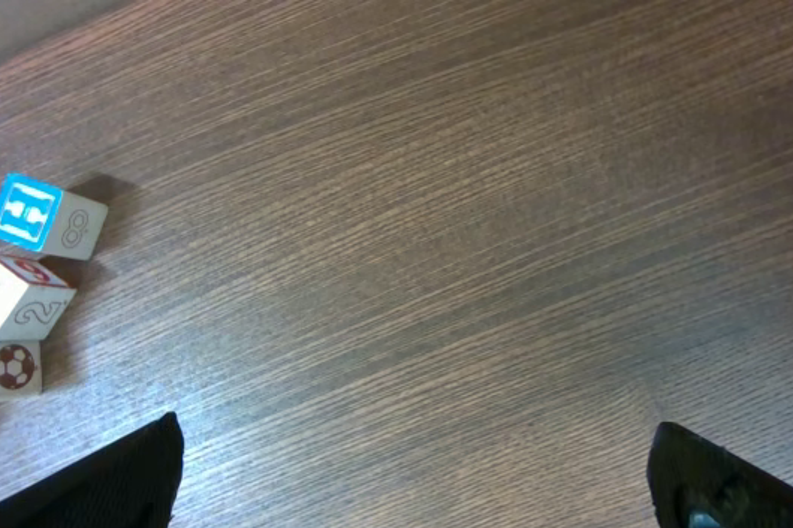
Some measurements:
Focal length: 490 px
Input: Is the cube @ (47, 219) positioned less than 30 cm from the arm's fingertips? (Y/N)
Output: Y
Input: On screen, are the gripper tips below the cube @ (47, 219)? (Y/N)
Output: Y
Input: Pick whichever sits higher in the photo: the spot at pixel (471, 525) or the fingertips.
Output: the fingertips
